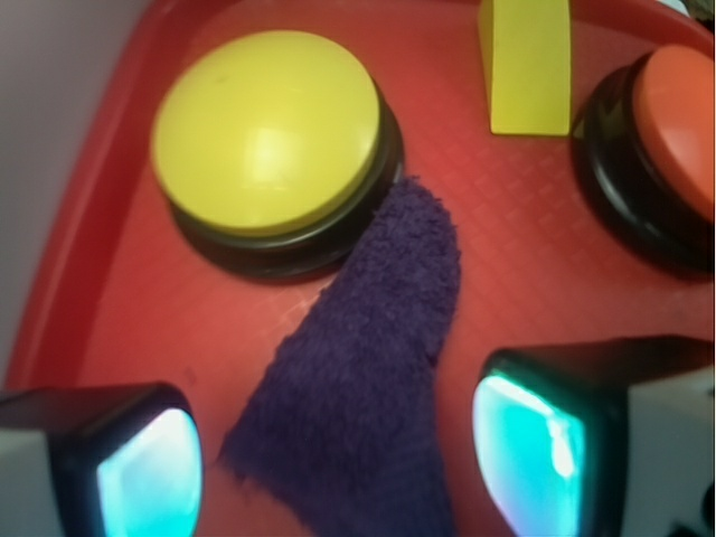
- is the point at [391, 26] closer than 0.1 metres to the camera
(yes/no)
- No.
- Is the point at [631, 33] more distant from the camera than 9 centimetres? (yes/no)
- Yes.
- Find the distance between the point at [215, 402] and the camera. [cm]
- 12.7 centimetres.
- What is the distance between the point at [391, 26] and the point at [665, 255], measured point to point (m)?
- 0.142 metres.
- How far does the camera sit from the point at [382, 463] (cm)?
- 10.3 centimetres.
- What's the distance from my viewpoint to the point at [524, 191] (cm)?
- 13.4 centimetres.
